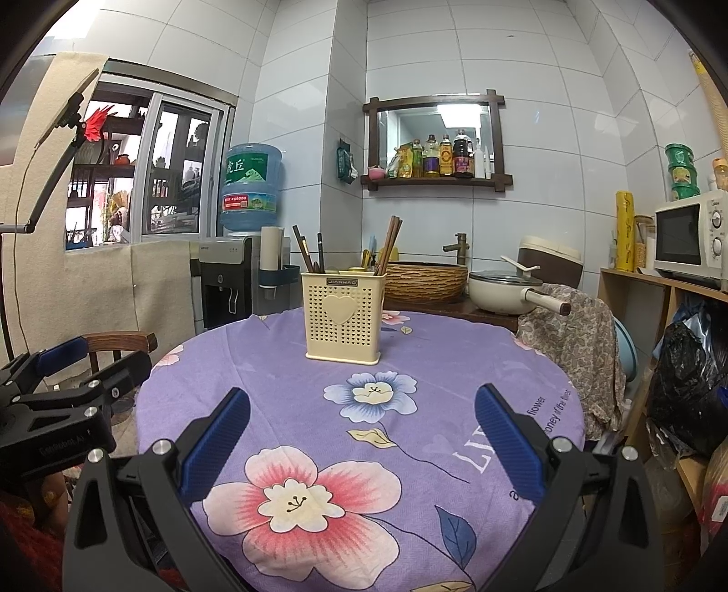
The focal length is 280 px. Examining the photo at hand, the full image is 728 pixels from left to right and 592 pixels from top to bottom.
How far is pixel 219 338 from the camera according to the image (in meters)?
0.566

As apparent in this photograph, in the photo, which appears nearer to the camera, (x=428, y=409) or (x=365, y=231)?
(x=428, y=409)

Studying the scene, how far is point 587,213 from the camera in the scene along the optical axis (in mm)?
962

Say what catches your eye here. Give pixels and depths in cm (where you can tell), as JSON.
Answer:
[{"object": "dark wooden shelf", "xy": [437, 182], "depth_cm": 121.6}, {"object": "round table", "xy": [455, 355], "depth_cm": 49.6}, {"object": "white microwave", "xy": [687, 239]}]

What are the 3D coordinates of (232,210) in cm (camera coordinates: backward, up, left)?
(-99.6, 39.9, 53.4)

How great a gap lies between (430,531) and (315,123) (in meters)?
1.358

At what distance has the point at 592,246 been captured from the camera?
982 mm

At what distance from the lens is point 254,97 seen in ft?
3.769

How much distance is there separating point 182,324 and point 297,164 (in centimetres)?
88.3

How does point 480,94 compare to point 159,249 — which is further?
point 480,94

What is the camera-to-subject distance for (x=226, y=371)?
1.362 feet

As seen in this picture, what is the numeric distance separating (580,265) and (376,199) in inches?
41.67

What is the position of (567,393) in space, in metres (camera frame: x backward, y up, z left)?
(-0.336, -0.133, -0.318)

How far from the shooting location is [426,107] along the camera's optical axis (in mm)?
1184

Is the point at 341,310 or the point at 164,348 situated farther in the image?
the point at 164,348

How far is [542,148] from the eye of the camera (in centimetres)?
98.9

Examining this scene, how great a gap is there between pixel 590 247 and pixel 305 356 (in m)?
1.346

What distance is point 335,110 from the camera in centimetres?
107.3
